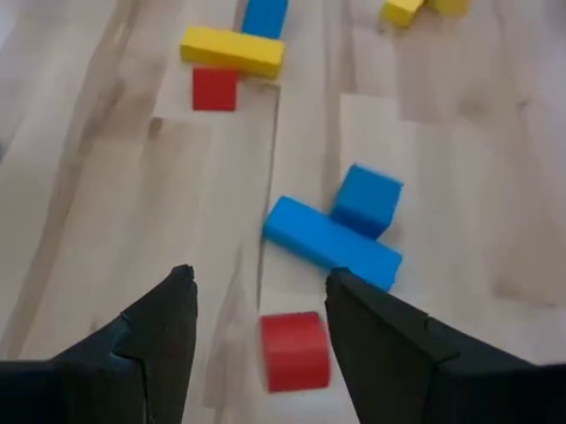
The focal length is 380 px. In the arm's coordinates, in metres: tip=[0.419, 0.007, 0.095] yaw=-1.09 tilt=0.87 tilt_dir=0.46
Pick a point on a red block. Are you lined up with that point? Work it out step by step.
Red block: pixel (293, 332)
Where the gripper would land if lowered vertically: (243, 350)
Error right in the image ≈ 0.024 m
Error up in the image ≈ 0.005 m
Image right, in the arm's axes = (cos(yaw), sin(yaw)) = (cos(-1.09), sin(-1.09)) = (0.462, -0.887)
Image up, in the arm's axes = (-sin(yaw), cos(yaw)) = (0.887, 0.462)
Move = error right * image right + error up * image up = 0.024 * (0.462, -0.887) + 0.005 * (0.887, 0.462) = (0.016, -0.019) m
Target = tip + move = (0.419, 0.007) + (0.016, -0.019) = (0.435, -0.012) m
Distance to move = sqrt(0.016^2 + (-0.019)^2) = 0.025 m
Lined up (within 0.02 m)? 0.025 >= 0.02, so no
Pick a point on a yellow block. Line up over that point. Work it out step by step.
Yellow block: pixel (220, 47)
Where the gripper would land if lowered vertically: (243, 350)
Error right in the image ≈ -0.013 m
Error up in the image ≈ 0.206 m
Image right, in the arm's axes = (cos(yaw), sin(yaw)) = (cos(-1.09), sin(-1.09)) = (0.462, -0.887)
Image up, in the arm's axes = (-sin(yaw), cos(yaw)) = (0.887, 0.462)
Move = error right * image right + error up * image up = -0.013 * (0.462, -0.887) + 0.206 * (0.887, 0.462) = (0.177, 0.107) m
Target = tip + move = (0.419, 0.007) + (0.177, 0.107) = (0.596, 0.114) m
Distance to move = sqrt(0.177^2 + 0.107^2) = 0.207 m
Lined up before moving (within 0.02 m)? 0.207 >= 0.02, so no
